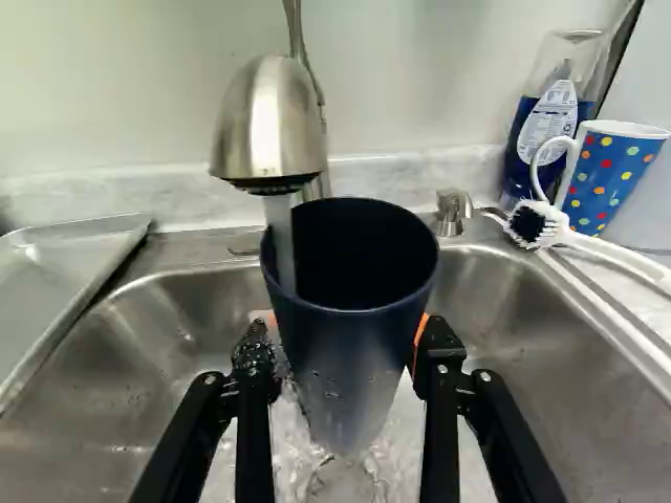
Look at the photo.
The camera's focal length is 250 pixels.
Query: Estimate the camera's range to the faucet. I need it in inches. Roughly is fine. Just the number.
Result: 4
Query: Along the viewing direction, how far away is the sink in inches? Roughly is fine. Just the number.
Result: 14
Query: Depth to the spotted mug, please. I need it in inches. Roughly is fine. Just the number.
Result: 11
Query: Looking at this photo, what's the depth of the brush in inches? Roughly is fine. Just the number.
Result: 12
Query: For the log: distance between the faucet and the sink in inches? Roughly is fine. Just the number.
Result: 14
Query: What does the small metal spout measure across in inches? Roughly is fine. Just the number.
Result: 2
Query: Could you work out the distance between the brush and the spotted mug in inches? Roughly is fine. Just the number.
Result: 4
